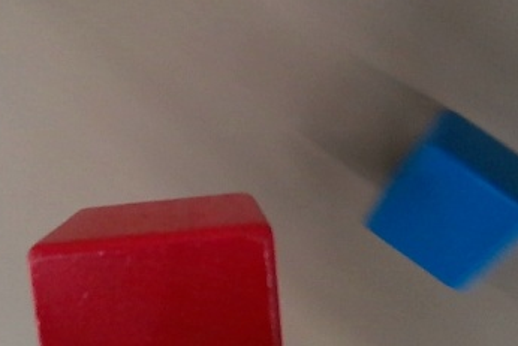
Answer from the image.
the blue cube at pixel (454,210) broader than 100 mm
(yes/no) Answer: no
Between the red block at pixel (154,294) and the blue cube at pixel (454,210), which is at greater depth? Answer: the blue cube
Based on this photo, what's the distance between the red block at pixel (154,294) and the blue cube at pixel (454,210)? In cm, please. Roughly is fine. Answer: 16 cm
